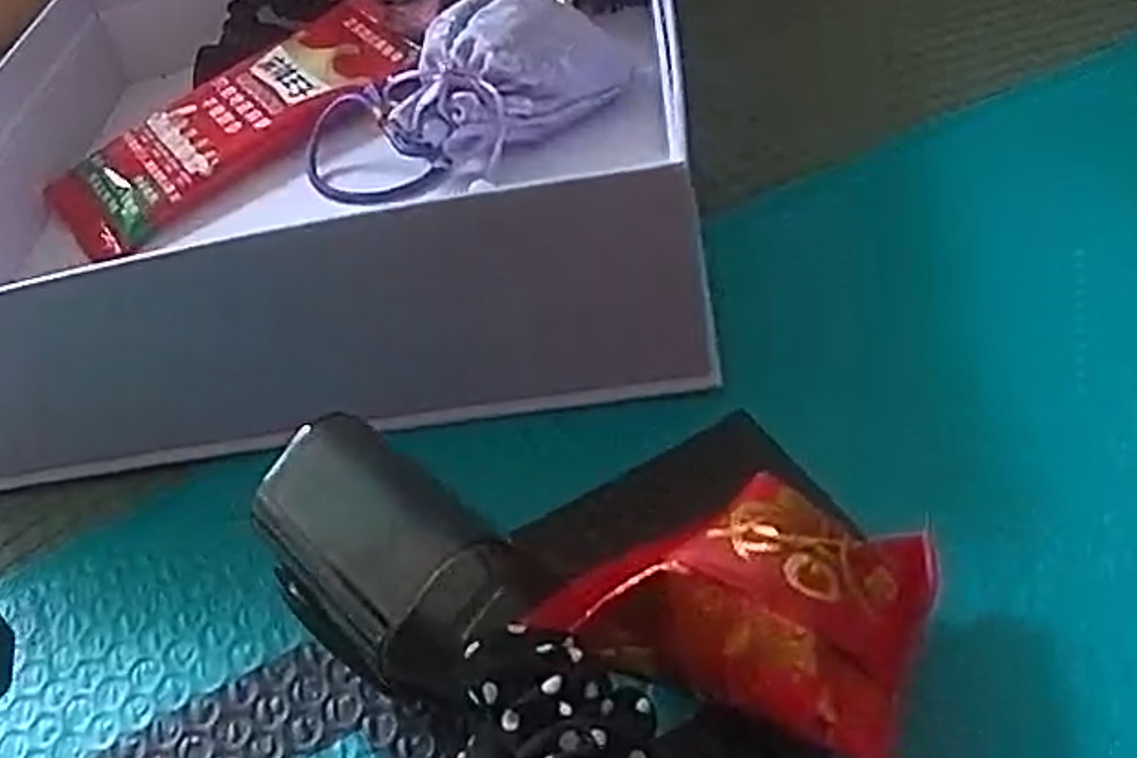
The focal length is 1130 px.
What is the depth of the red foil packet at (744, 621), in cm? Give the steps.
Physical size ≈ 3.9 cm
Endpoints: (710, 700), (801, 491)
Apparent size = sqrt((801 - 710)^2 + (700 - 491)^2) = 228 px
Depth = focal length * physical size / apparent size = 1130 * 3.9 / 228 = 19.3 cm
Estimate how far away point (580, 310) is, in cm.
23.8
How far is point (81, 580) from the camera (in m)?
0.239
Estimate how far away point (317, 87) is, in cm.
34.5
